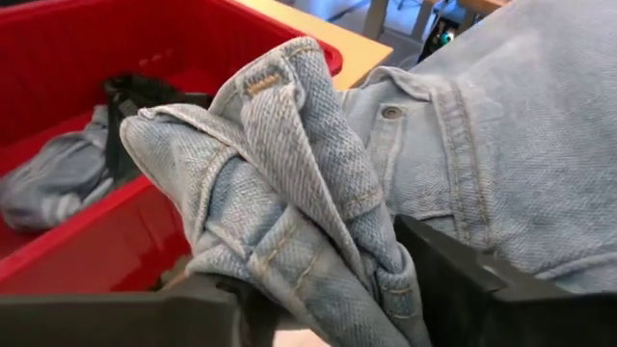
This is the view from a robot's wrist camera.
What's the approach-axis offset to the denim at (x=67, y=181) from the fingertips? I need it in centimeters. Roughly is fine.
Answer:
About 26 centimeters.
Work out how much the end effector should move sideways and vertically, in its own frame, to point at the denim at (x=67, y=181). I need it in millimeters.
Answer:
Left by 316 millimeters, down by 82 millimeters.
